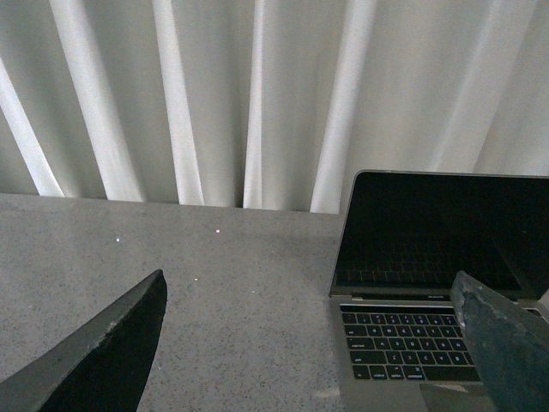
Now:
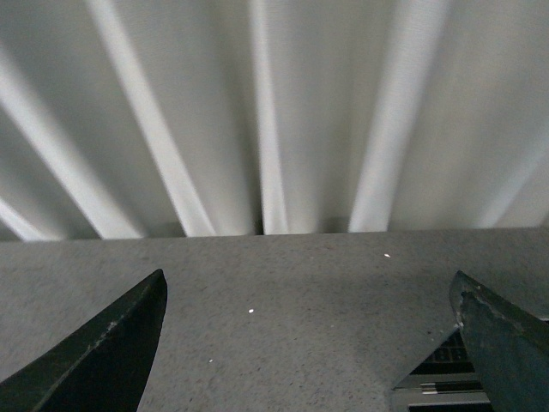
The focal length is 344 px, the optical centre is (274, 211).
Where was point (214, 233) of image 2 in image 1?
[203, 200]
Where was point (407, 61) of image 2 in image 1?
[349, 69]
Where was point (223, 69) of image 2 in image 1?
[230, 64]
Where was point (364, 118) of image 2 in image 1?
[322, 113]
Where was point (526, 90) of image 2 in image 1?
[429, 106]
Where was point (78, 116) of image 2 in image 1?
[122, 86]
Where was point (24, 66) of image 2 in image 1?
[99, 42]
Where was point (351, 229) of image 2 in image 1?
[311, 210]
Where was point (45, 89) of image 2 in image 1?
[107, 61]
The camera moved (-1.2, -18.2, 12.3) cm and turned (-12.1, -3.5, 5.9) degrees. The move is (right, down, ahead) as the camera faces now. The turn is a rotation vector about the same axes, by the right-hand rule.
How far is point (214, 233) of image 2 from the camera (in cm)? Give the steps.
In image 1: (203, 200)
Lens distortion: small
Without the rotation = (203, 200) rotated by (12.1, 3.5, -5.9) degrees = (219, 133)
Shift in y = 133 - 233 = -100 px
Pixels from centre = 133 - 211 = -78 px
Depth = (focal length * move down - pixels from centre * move ahead) / shift = (344 * (-18.2) - (-78) * 12.3) / (-100) = (-6260.8 - (-959.4)) / (-100) = -5301.4 / (-100) = 53.0 cm
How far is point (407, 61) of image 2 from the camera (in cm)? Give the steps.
In image 1: (349, 69)
Lens distortion: small
Without the rotation = (349, 69) rotated by (12.1, 3.5, -5.9) degrees = (361, -38)
Shift in y = -38 - 61 = -99 px
Pixels from centre = -38 - 211 = -249 px
Depth = (focal length * move down - pixels from centre * move ahead) / shift = (344 * (-18.2) - (-249) * 12.3) / (-99) = (-6260.8 - (-3062.7)) / (-99) = -3198.1 / (-99) = 32.3 cm
